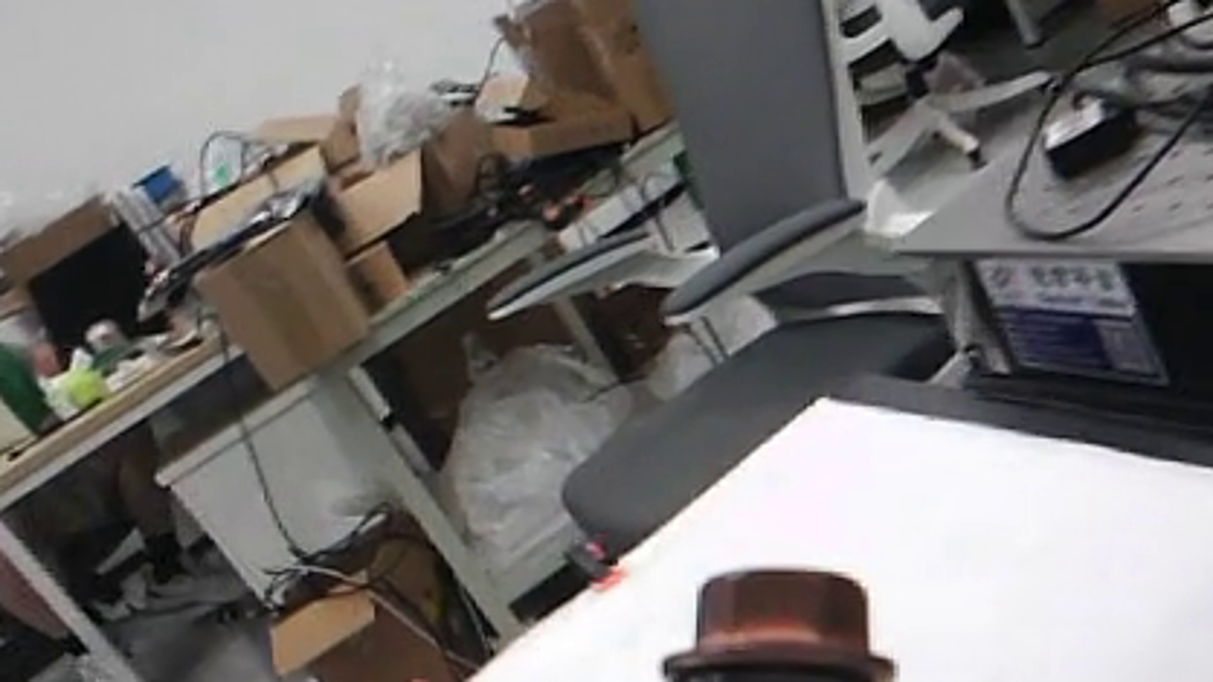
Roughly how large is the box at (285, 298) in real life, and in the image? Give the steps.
Physical size ≈ 17.3 cm
Endpoints: (252, 244), (324, 360)
Size in pixels = sqrt((324 - 252)^2 + (360 - 244)^2) = 137 px
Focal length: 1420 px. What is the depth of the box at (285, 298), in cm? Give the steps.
Depth = focal length * physical size / size in pixels = 1420 * 17.3 / 137 = 179.3 cm
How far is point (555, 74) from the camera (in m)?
2.21
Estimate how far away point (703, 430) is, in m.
1.48
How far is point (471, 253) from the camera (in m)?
2.15
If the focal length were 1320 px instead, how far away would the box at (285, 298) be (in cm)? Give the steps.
Depth = focal length * physical size / size in pixels = 1320 * 17.3 / 137 = 166.7 cm
